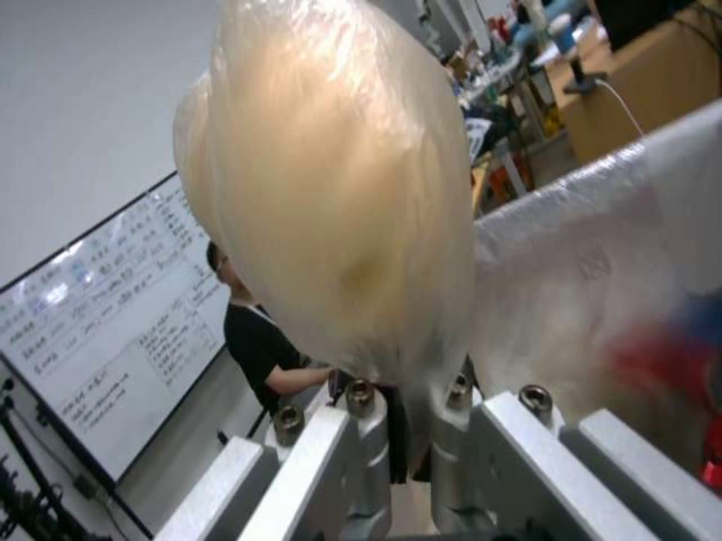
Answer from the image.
How far from the camera would you say the surface at [249, 332] is in m?
1.63 m

How far away does the surface at [259, 349] sit from the point where this was shot in m?
1.65 m

How far apart, point to point, are the surface at [249, 332] and the surface at [259, 349] in m?
0.07 m

